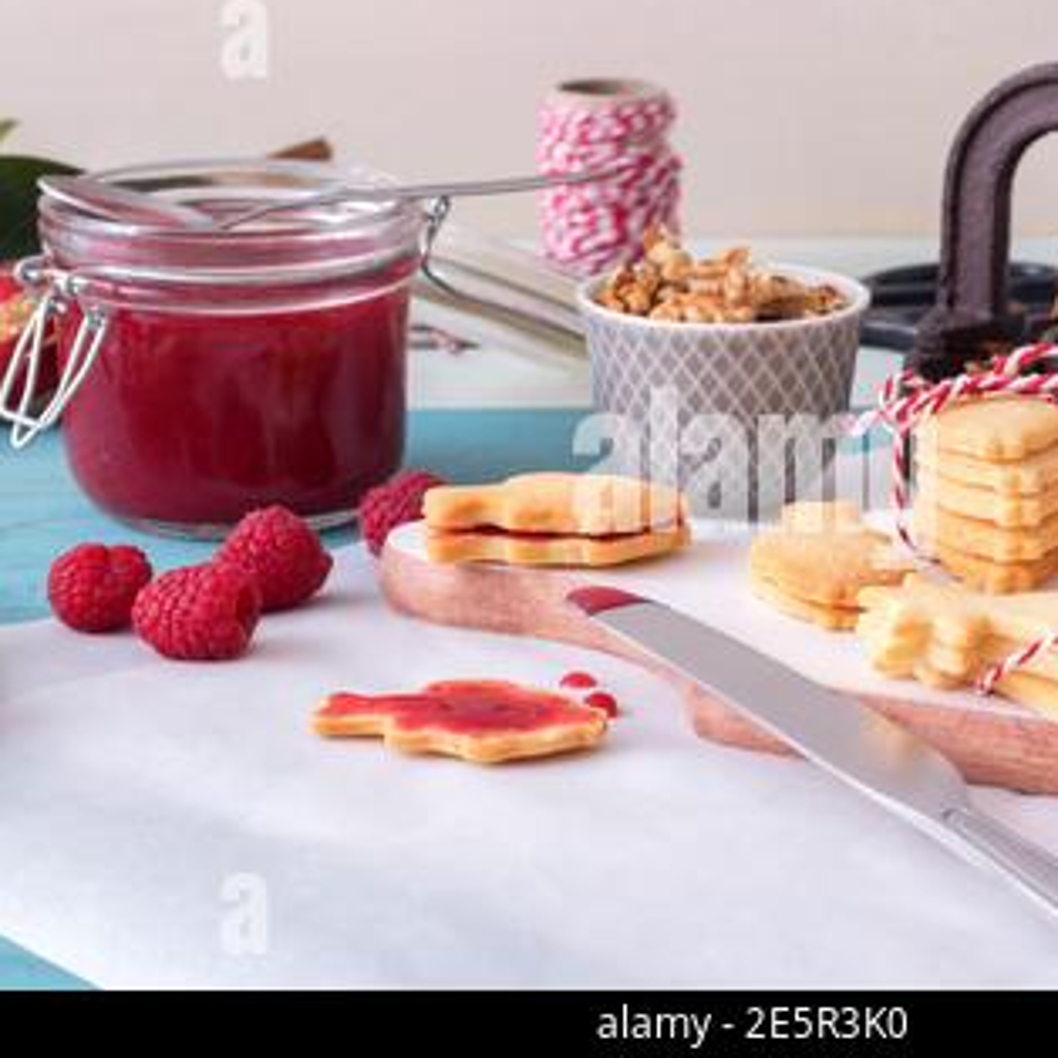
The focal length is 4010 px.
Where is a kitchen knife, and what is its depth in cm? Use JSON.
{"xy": [911, 790], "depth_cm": 92.0}
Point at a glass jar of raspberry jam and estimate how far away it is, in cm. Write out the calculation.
Location: (230, 345)
Edge pixels: (65, 422), (419, 254)
Size in pixels = √((419 − 65)² + (422 − 254)²) = 392 px
Real size ≈ 10.8 cm
Depth = focal length × real size ÷ size in pixels = 4010 × 10.8 ÷ 392 = 110.5 cm
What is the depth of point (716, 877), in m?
0.912
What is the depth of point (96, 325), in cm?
109.8
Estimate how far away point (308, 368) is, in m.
1.103
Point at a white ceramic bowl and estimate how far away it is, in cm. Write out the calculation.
Location: (726, 399)
Edge pixels: (594, 395), (847, 399)
Size in pixels = √((847 − 594)² + (399 − 395)²) = 253 px
Real size ≈ 7.0 cm
Depth = focal length × real size ÷ size in pixels = 4010 × 7.0 ÷ 253 = 110.9 cm
